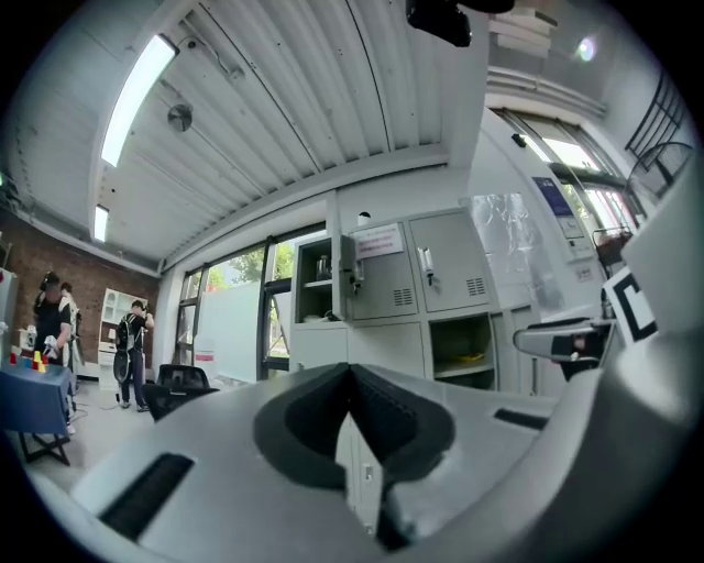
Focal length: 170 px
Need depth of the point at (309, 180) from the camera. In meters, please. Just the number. 1.54
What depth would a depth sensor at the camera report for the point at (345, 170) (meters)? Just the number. 1.42
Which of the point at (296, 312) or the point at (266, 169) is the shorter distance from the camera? point at (296, 312)
